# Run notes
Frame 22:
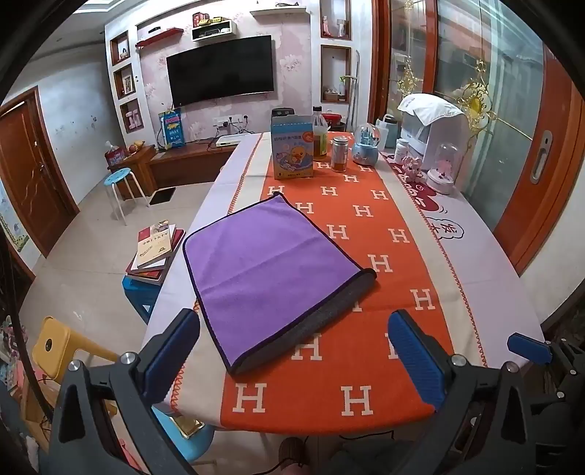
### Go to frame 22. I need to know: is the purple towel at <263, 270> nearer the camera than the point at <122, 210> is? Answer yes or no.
Yes.

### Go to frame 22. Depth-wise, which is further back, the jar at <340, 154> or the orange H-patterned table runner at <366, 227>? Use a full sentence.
Comparing the orange H-patterned table runner at <366, 227> and the jar at <340, 154>, the more distant object is the jar.

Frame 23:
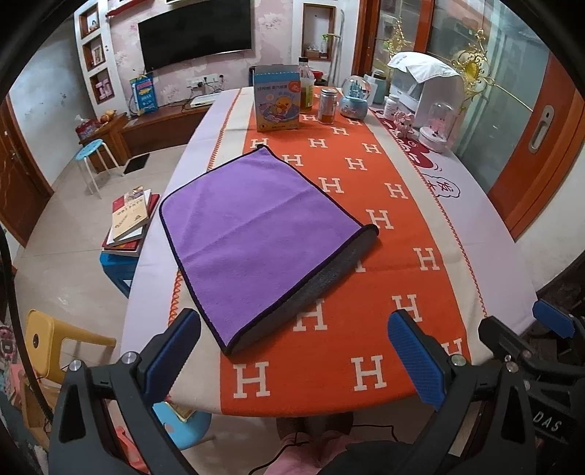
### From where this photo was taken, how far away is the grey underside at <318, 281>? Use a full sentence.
From where the picture was taken, the grey underside at <318, 281> is about 0.294 m away.

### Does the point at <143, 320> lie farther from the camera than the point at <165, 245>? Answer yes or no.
No.

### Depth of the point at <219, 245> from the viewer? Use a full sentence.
The point at <219, 245> sits 0.345 m from the camera.

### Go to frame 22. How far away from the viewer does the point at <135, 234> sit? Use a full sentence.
In camera coordinates, the point at <135, 234> has a depth of 1.684 m.

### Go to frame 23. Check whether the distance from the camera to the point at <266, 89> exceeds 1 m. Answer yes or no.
No.

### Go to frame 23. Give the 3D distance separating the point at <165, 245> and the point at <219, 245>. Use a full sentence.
The point at <219, 245> lies at a distance from the point at <165, 245> of about 0.104 m.

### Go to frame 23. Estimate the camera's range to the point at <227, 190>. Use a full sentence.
From where the picture was taken, the point at <227, 190> is about 0.416 m away.

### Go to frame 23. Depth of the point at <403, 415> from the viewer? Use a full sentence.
The distance from the camera to the point at <403, 415> is 0.750 m.

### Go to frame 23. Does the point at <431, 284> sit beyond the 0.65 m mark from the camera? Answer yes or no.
No.

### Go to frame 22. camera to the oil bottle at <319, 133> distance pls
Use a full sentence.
In camera coordinates, the oil bottle at <319, 133> has a depth of 0.688 m.

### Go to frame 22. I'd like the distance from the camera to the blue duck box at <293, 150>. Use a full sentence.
Seen from the camera, the blue duck box at <293, 150> lies at a depth of 0.603 m.

